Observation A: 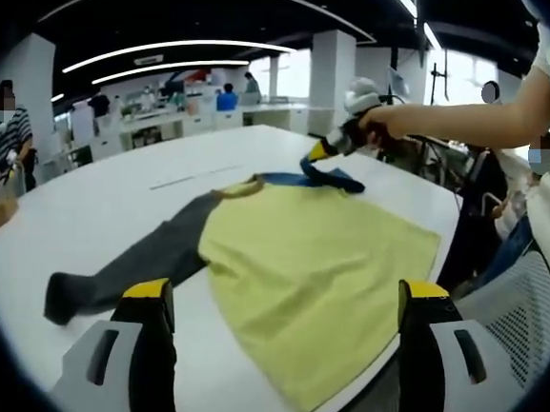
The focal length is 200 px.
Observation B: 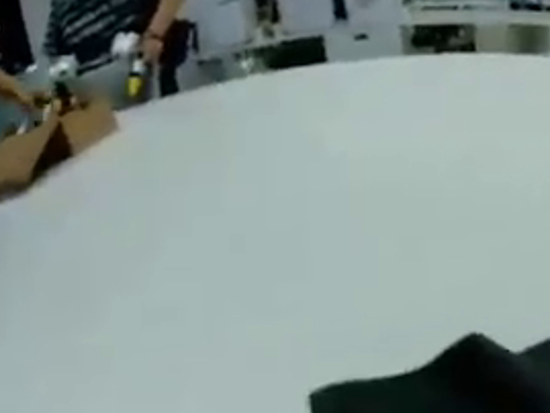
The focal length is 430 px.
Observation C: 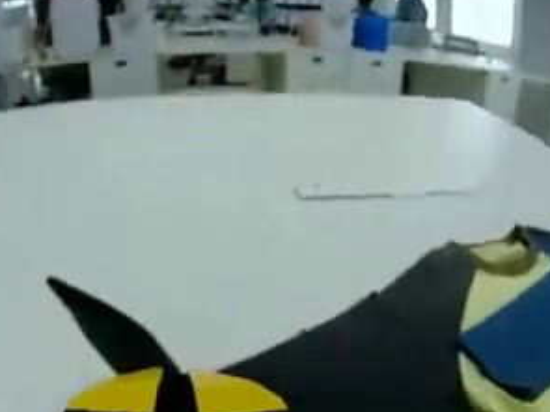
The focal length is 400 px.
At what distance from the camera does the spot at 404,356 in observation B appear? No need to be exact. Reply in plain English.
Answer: By my estimate, the spot at 404,356 in observation B is 0.19 metres from the camera.
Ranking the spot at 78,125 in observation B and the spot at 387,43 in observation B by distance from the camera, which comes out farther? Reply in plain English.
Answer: Looking at the spot at 78,125 in observation B and the spot at 387,43 in observation B, the one further back is the spot at 387,43 in observation B.
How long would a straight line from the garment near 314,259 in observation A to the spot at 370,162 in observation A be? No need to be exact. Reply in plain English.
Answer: The spot at 370,162 in observation A lies at a distance from the garment near 314,259 in observation A of about 0.54 metres.
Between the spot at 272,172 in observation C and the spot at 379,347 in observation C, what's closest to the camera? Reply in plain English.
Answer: Of the spot at 379,347 in observation C and the spot at 272,172 in observation C, the one nearer the lens is the spot at 379,347 in observation C.
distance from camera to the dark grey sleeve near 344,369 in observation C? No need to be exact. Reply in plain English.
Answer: The dark grey sleeve near 344,369 in observation C sits 0.27 metres from the camera.
